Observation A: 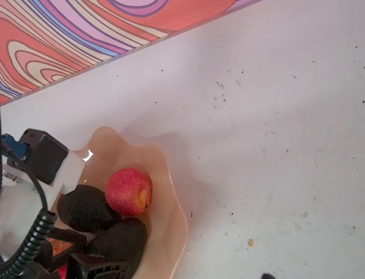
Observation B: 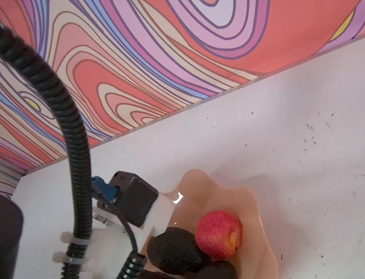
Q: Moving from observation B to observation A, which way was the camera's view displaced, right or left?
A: right
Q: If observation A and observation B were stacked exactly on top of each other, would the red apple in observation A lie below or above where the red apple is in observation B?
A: above
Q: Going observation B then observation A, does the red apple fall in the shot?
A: no
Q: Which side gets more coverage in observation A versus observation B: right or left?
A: right
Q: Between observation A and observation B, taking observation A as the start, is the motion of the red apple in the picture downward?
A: yes
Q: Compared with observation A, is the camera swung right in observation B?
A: no
